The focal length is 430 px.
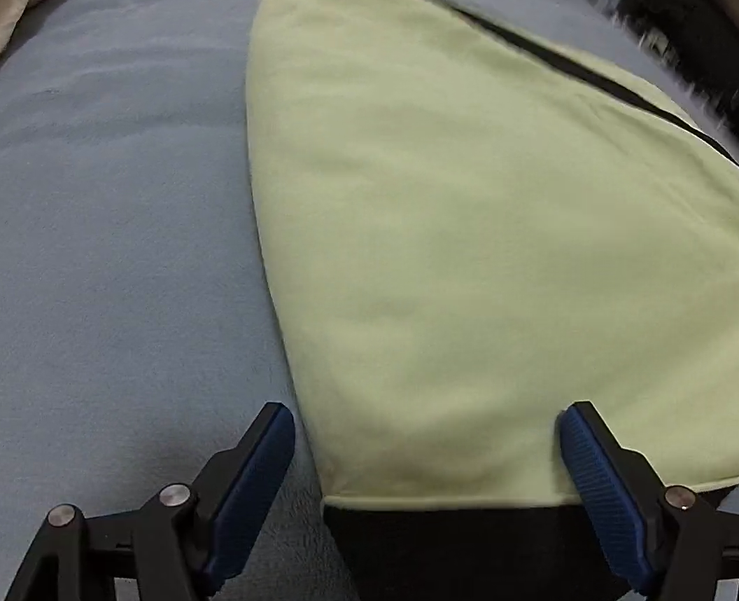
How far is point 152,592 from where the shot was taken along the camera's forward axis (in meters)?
0.048

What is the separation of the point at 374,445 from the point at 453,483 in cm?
2.3

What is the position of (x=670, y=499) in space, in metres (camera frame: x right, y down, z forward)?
(0.056, 0.039, 0.061)

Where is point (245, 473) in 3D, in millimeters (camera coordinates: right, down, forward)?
(-26, 35, 82)

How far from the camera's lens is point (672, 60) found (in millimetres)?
654

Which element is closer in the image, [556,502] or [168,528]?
[168,528]

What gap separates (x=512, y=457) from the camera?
109mm

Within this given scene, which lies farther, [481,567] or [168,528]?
[481,567]

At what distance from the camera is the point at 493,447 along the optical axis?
4.28 inches

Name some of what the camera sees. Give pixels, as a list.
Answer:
- pale green garment (495, 216)
- blue bed cover (61, 258)

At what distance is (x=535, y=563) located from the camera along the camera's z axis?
97mm

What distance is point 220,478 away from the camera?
3.13 inches

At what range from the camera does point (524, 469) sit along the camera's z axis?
0.108 metres

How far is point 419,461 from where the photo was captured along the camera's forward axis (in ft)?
0.346

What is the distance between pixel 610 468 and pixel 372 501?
6.1cm

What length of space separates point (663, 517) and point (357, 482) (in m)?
0.075

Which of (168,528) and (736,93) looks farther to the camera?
(736,93)

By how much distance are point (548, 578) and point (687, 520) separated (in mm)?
57
